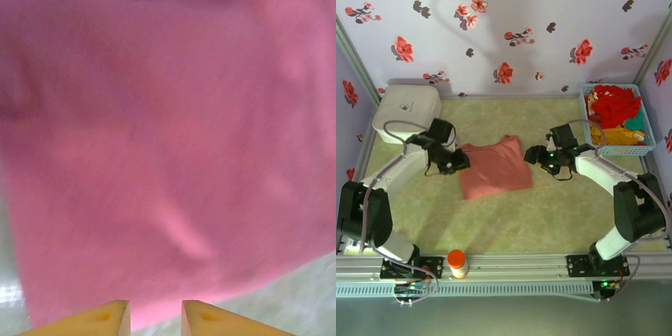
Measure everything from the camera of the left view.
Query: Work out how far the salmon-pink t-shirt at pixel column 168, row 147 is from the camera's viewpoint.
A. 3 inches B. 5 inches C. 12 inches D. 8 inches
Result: D. 8 inches
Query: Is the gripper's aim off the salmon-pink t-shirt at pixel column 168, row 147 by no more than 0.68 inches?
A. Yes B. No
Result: A. Yes
